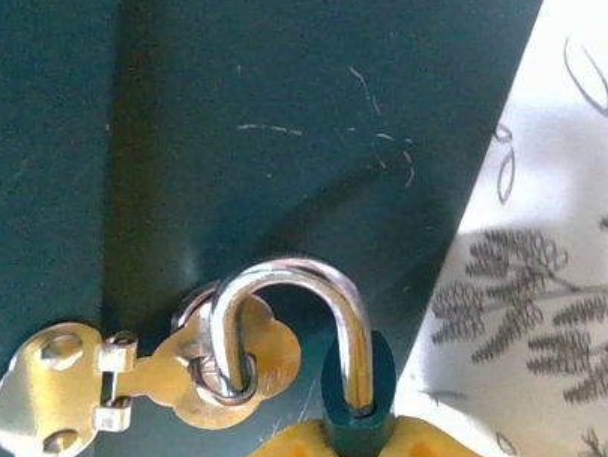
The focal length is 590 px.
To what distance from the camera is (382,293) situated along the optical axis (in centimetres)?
9.8

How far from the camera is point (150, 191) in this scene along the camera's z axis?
6.7 cm

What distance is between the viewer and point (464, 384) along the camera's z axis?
0.10 m

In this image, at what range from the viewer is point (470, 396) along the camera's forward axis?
10.0 cm

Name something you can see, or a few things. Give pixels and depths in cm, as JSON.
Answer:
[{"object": "painted box", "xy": [240, 53], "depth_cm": 6.3}, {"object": "silver shackle", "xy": [317, 287], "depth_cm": 7.1}, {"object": "padlock", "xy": [358, 402], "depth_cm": 8.0}, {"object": "brass hasp", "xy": [120, 375], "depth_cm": 7.4}]

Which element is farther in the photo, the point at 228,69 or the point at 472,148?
the point at 472,148

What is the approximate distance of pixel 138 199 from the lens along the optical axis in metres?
0.07

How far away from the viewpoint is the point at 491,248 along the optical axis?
9.4 centimetres

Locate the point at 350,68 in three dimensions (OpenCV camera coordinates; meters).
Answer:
(0.006, -0.019, 0.070)

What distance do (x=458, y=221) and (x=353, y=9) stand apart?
4.5cm

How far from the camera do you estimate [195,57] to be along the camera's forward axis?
0.06m

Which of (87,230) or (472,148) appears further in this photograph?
(472,148)

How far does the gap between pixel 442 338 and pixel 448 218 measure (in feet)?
0.08

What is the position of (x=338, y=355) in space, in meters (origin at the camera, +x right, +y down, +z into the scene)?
(0.005, 0.019, 0.086)

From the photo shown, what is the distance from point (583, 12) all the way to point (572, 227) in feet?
0.10

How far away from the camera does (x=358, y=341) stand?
0.08m
